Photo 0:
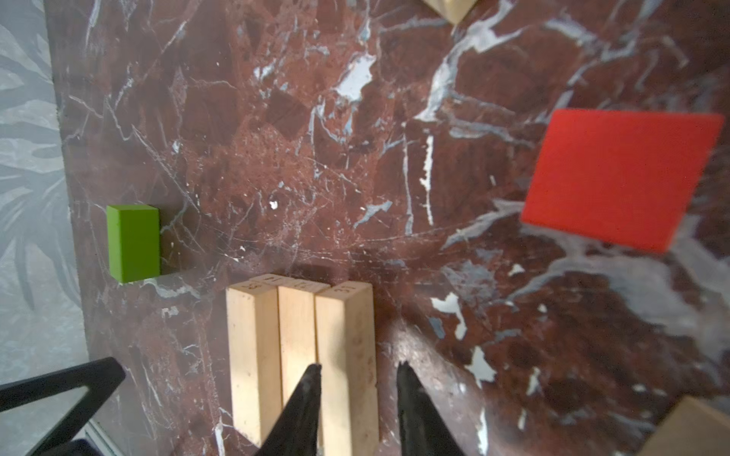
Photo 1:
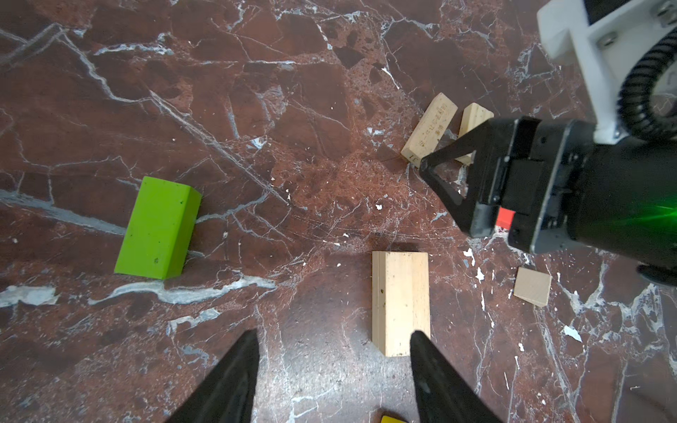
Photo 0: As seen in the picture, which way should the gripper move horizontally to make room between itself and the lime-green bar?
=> right
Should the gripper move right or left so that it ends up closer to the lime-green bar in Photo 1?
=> left
